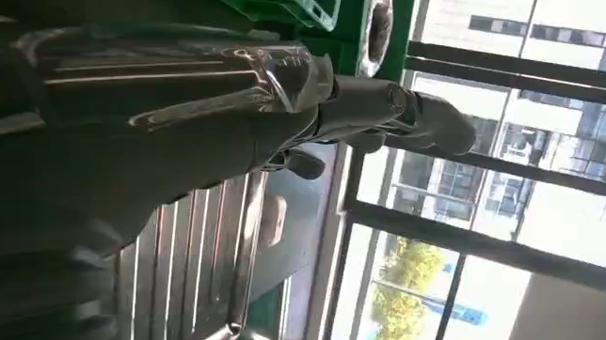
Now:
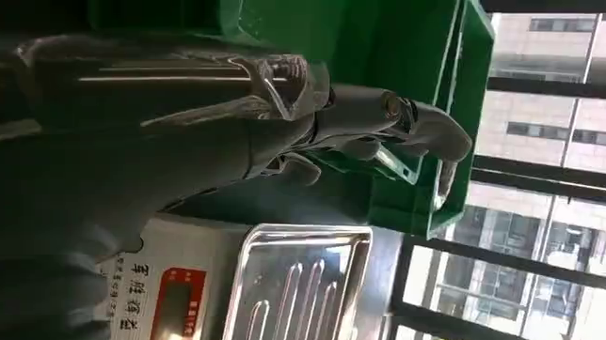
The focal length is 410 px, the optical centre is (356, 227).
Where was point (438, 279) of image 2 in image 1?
[394, 179]
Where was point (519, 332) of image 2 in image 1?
[470, 226]
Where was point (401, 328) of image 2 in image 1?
[356, 226]
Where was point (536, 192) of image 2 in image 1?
[490, 86]
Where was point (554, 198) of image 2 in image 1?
[509, 96]
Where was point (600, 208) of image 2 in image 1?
[554, 109]
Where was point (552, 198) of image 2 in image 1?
[507, 97]
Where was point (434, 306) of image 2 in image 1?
[390, 204]
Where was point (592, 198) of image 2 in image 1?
[547, 97]
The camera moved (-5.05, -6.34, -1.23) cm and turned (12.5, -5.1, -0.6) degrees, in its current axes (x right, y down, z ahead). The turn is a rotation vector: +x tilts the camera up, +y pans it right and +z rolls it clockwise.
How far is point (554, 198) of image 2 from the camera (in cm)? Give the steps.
Same point in image 1: (509, 96)
Lens distortion: small
Without the rotation = (509, 96) rotated by (-12.5, 5.1, 0.6) degrees = (545, 188)
Disparity in y = 188 - 198 = -10 px
Pixels from centre = 188 - 227 = -39 px
Depth = (focal length · move down - pixels from centre · move ahead) / disparity = (410 · (-6.34) - (-39) · (-1.23)) / (-10) = (-2599.4 - 47.97) / (-10) = -2647.37 / (-10) = 264.7 cm
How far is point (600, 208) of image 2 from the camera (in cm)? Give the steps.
Same point in image 1: (554, 109)
Lens distortion: small
Without the rotation = (554, 109) rotated by (-12.5, 5.1, 0.6) degrees = (593, 201)
Disparity in x = 593 - 600 = -7 px, too small to triangulate
Estimated depth ≈ 254.1 cm
